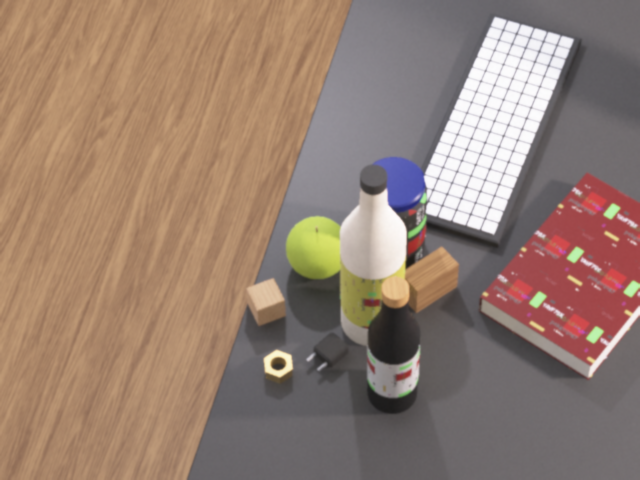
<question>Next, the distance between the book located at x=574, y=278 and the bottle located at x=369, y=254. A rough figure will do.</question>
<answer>Roughly 1 ft.</answer>
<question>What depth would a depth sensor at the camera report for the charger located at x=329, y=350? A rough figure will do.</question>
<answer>Roughly 7 ft.</answer>
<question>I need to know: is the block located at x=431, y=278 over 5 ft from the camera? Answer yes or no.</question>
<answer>Yes.</answer>
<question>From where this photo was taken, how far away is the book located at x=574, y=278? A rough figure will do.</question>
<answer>Roughly 7 ft.</answer>
